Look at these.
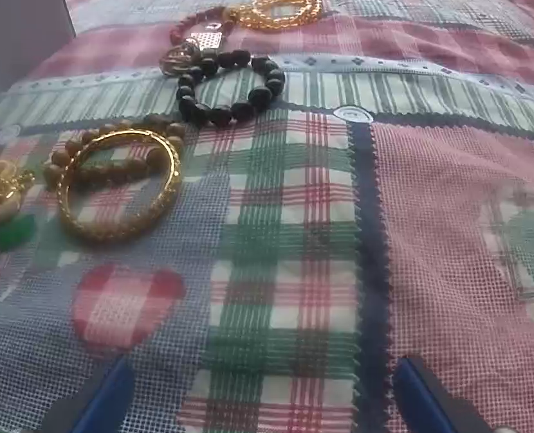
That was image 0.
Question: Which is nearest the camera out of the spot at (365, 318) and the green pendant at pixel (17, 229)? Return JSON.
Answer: {"result": "spot at (365, 318)"}

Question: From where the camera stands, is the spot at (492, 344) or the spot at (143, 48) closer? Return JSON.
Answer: {"result": "spot at (492, 344)"}

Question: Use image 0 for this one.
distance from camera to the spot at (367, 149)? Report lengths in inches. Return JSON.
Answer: {"result_in": 7.9}

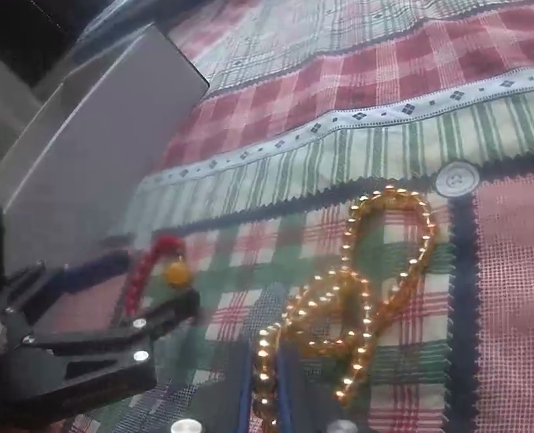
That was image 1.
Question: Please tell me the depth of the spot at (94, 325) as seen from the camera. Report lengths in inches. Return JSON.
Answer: {"result_in": 11.6}

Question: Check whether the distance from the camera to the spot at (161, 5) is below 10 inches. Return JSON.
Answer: {"result": false}

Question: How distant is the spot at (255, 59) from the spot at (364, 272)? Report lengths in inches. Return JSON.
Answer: {"result_in": 11.9}

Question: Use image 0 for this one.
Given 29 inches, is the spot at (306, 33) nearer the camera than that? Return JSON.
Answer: {"result": true}

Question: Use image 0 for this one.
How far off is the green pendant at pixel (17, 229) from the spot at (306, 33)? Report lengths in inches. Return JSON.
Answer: {"result_in": 10.2}

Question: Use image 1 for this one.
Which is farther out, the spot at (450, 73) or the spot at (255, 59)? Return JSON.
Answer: {"result": "spot at (255, 59)"}

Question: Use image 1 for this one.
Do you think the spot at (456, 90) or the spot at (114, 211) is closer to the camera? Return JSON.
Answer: {"result": "spot at (456, 90)"}

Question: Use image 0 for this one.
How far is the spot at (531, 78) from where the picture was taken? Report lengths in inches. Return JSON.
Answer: {"result_in": 10.4}

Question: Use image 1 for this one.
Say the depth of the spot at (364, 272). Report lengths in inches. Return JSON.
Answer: {"result_in": 7.2}

